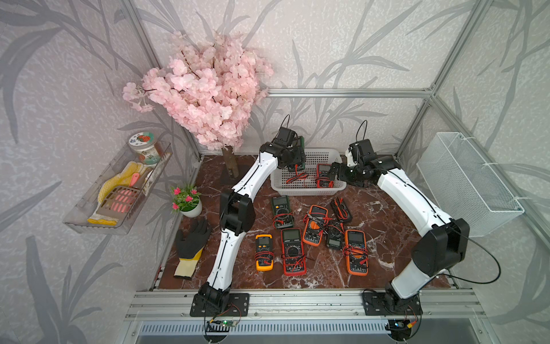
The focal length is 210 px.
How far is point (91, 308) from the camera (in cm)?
60.9
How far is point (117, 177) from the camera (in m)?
0.664
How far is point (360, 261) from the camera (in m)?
0.811
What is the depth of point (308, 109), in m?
1.059
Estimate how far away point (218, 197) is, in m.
1.048
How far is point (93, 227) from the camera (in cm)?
54.3
